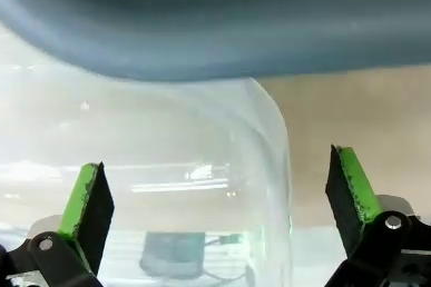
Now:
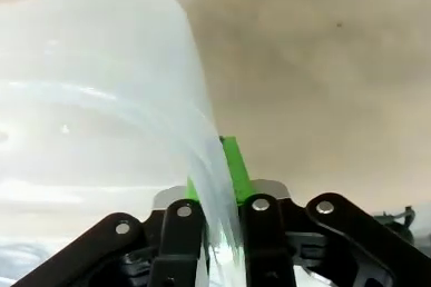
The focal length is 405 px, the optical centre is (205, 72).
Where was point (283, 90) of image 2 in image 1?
[311, 95]
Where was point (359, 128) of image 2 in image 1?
[383, 137]
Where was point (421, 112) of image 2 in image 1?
out of view
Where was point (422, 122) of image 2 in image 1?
out of view
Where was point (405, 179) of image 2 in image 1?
[422, 189]
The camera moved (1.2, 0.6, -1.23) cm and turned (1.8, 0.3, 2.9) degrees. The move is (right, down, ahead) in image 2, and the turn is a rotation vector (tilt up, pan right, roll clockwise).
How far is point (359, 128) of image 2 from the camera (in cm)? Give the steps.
Same point in image 1: (383, 137)
Lens distortion: too large to triangulate
Depth ≈ 23.0 cm
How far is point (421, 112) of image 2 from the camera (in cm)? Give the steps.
Same point in image 1: out of view, so can't triangulate
Depth ≈ 22.0 cm
